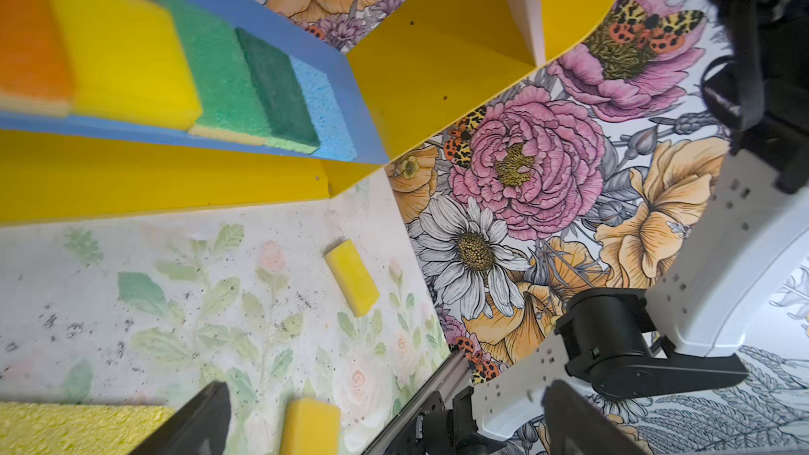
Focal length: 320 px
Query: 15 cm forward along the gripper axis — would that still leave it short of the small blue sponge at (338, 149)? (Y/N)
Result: Y
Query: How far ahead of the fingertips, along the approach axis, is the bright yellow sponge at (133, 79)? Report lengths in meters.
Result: 0.156 m
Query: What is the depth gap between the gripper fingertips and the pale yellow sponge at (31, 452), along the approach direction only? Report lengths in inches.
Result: 2.6 in
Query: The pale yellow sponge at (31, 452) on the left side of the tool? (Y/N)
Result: Y
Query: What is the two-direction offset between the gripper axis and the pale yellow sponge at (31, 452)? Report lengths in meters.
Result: Left: 0.233 m, down: 0.137 m
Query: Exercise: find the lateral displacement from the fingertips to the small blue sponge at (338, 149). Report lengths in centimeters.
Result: Left: 5.8 cm
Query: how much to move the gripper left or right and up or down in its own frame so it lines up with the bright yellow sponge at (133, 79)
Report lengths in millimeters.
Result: Left: 156 mm, up: 69 mm
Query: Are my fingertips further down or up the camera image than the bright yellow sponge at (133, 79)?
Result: Down
